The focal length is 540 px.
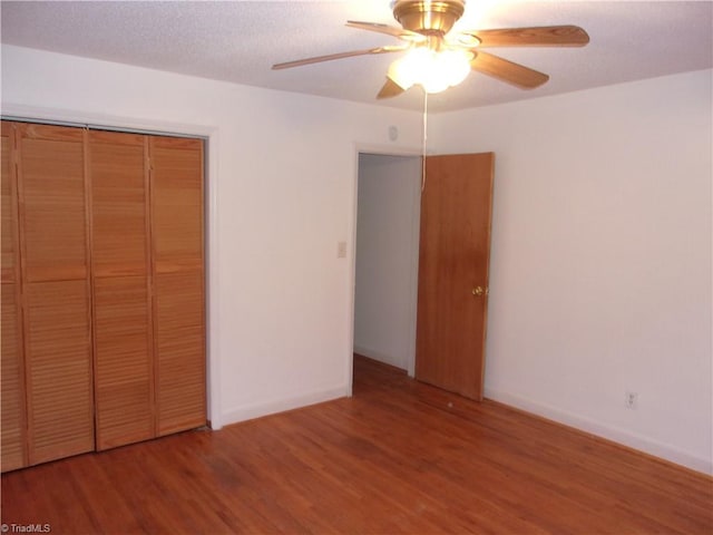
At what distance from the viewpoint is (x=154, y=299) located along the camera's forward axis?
3.35 meters

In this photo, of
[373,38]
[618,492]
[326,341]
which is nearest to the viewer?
[373,38]

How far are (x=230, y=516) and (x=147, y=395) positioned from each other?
111 centimetres

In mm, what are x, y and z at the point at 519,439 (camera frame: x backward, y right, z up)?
(-3566, 1068, -1127)

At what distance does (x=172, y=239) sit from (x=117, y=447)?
4.29 ft

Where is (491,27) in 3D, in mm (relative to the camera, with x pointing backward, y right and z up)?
(-2309, 574, 1017)

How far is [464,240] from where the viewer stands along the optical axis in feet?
13.9

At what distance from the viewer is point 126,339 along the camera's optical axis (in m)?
3.27

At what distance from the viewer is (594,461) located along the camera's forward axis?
326 cm

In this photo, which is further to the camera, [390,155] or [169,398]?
[390,155]

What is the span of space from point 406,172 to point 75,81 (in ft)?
8.94

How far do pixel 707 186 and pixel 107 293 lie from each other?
345 centimetres

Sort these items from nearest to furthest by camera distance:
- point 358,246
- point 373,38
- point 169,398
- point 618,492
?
point 373,38
point 618,492
point 169,398
point 358,246

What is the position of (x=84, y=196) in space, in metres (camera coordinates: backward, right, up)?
(-3.03, -1.52, 0.39)

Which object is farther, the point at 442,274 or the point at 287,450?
the point at 442,274

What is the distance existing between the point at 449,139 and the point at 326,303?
1688 mm

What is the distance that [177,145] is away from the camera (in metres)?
3.34

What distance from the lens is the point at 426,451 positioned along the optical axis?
3.37 meters

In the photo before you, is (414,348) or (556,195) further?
(414,348)

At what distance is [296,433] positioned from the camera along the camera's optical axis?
3611mm

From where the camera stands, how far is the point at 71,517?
8.48 feet

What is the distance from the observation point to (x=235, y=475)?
3.03 m

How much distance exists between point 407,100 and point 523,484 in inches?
105
